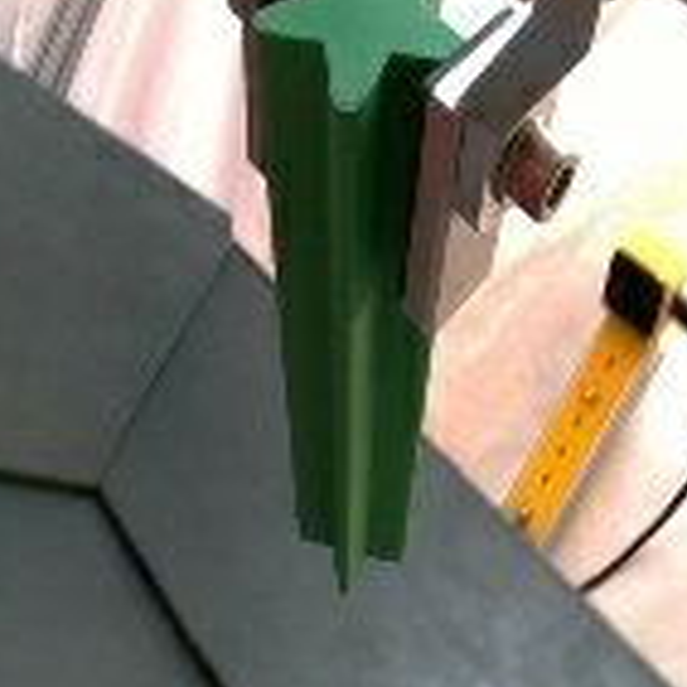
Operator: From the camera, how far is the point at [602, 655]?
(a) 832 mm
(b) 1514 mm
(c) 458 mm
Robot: (c)
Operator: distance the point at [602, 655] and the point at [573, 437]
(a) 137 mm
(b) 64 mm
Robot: (a)
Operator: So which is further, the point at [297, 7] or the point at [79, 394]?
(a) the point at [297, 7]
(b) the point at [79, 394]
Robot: (b)
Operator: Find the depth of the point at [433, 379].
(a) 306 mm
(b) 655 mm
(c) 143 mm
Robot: (b)
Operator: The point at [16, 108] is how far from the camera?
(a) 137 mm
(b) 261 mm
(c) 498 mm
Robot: (c)
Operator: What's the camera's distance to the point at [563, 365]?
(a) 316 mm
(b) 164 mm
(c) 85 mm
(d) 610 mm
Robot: (d)
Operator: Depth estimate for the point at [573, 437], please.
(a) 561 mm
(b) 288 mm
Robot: (a)
